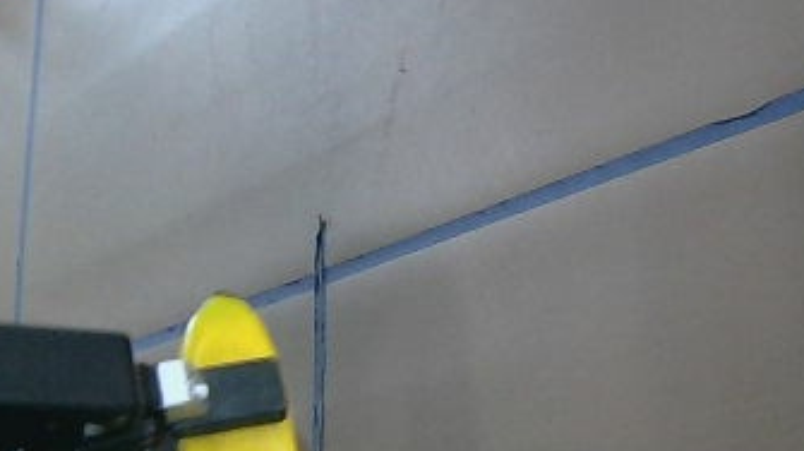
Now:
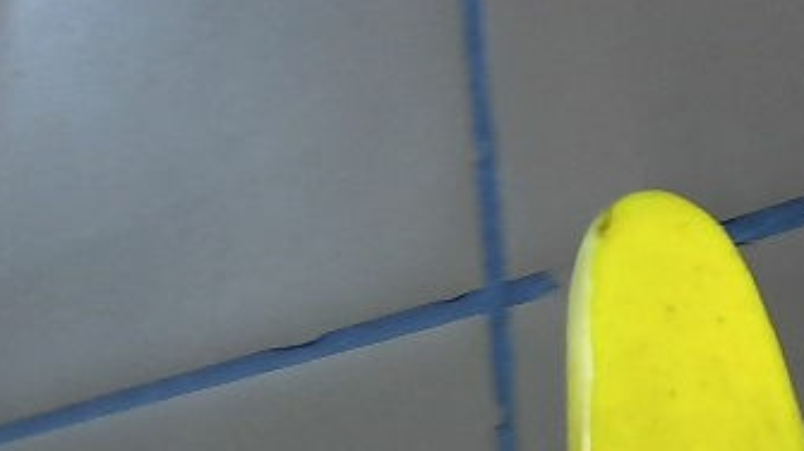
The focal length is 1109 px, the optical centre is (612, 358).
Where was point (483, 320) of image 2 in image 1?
out of view
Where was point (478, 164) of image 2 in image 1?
out of view
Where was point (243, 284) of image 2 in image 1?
[675, 70]
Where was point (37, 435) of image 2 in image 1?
[470, 230]
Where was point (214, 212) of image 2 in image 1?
[639, 11]
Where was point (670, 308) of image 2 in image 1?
out of view
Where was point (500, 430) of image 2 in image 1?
out of view
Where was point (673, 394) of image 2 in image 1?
out of view
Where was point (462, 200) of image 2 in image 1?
out of view
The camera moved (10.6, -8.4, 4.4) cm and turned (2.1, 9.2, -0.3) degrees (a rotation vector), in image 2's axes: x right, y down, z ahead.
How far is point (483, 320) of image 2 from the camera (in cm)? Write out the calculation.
In image 1: out of view, so can't triangulate
Estimated depth ≈ 41.5 cm
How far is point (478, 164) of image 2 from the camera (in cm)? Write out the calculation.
In image 1: out of view, so can't triangulate
Estimated depth ≈ 43.2 cm
